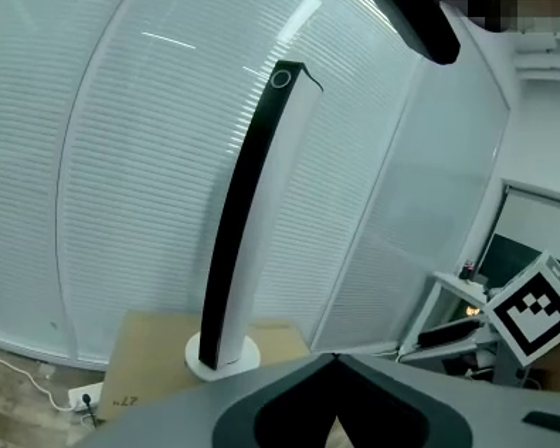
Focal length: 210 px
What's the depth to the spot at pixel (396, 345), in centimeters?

about 137.2 centimeters

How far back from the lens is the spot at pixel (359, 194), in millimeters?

about 905 millimeters

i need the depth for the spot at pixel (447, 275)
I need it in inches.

about 49.7 inches

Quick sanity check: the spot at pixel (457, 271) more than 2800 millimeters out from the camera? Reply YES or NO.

NO

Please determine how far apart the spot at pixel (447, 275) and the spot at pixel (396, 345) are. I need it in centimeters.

about 71.0 centimeters

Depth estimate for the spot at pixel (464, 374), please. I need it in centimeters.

about 12.6 centimeters

